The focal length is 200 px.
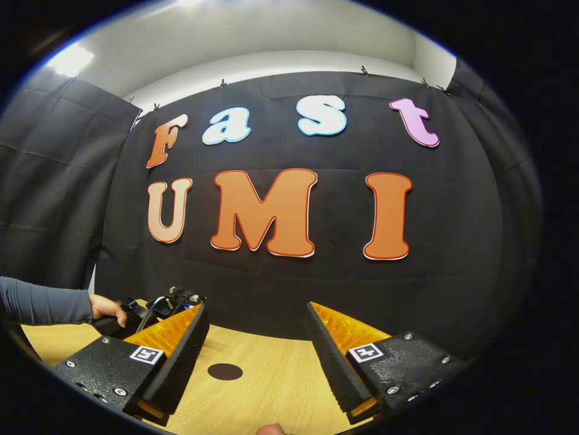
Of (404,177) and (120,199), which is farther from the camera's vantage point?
(120,199)

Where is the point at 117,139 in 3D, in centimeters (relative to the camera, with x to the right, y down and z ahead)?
(-95.9, -54.0, 69.3)

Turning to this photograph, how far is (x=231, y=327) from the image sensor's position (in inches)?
22.73

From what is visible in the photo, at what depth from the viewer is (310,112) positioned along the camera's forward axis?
626 millimetres

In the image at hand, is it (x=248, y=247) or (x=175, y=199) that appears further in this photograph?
(x=175, y=199)

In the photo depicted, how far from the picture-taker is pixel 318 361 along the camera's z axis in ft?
1.331

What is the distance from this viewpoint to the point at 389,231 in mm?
530

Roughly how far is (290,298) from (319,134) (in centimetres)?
61.6

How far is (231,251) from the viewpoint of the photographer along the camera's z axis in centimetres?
60.9

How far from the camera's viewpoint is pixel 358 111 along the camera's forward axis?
0.594m

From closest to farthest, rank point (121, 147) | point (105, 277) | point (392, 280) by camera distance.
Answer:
point (392, 280), point (105, 277), point (121, 147)

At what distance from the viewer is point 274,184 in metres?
0.603

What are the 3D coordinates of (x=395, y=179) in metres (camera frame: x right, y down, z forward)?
(0.347, -0.138, 0.543)

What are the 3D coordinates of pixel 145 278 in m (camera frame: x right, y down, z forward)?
(-0.661, 0.328, 0.673)

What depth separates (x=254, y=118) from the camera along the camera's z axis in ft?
2.192

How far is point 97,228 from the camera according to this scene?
61.9 centimetres

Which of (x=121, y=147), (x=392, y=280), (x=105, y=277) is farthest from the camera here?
(x=121, y=147)

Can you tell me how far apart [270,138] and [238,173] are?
0.603 feet

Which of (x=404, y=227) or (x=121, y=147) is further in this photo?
(x=121, y=147)

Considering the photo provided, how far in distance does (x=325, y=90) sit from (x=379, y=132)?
0.990ft

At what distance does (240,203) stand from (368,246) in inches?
16.86

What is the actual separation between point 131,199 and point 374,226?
1.068m

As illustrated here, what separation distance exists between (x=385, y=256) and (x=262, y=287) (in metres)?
0.400
